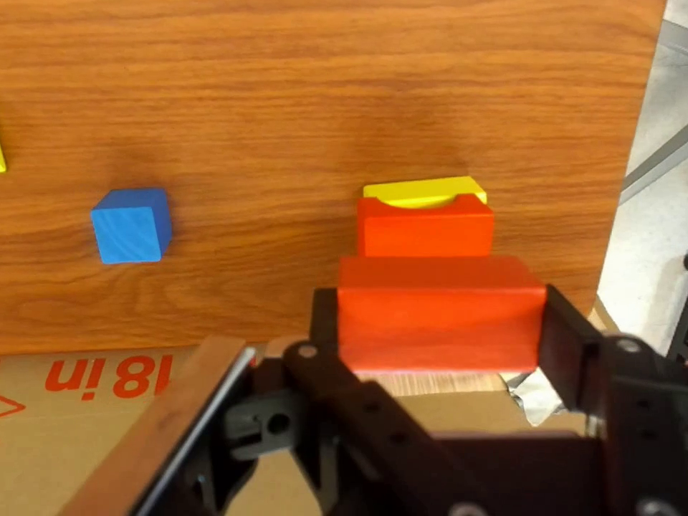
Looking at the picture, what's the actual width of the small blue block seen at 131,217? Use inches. It's about 1.4 in across.
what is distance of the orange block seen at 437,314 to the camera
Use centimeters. The depth is 15.6 cm.
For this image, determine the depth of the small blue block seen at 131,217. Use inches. I'd estimate 10.1 in.
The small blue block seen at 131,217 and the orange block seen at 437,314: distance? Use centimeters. About 16.9 cm apart.
